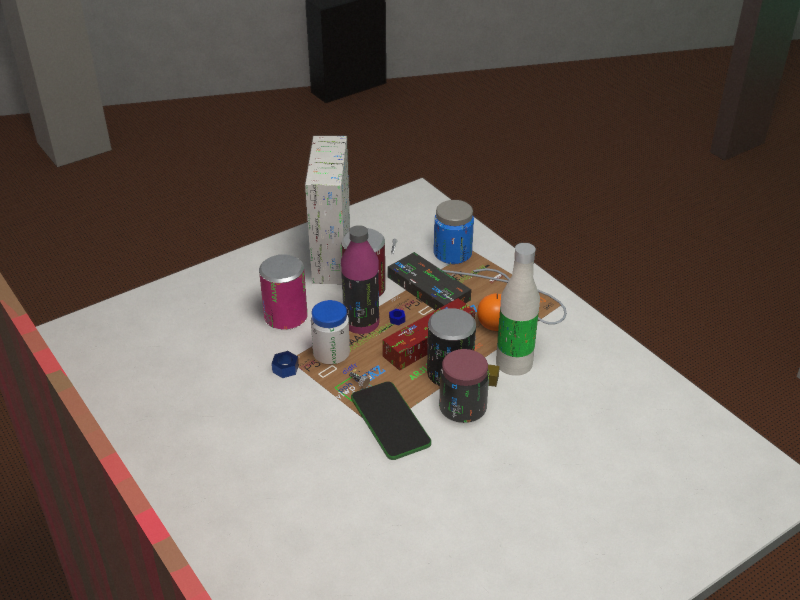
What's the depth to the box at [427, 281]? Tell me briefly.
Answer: Measured from the camera, the box at [427, 281] is 5.9 ft away.
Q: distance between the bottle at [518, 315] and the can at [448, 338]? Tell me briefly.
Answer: From the bottle at [518, 315] to the can at [448, 338] it is 0.4 ft.
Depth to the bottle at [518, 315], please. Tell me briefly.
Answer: Measured from the camera, the bottle at [518, 315] is 5.1 ft away.
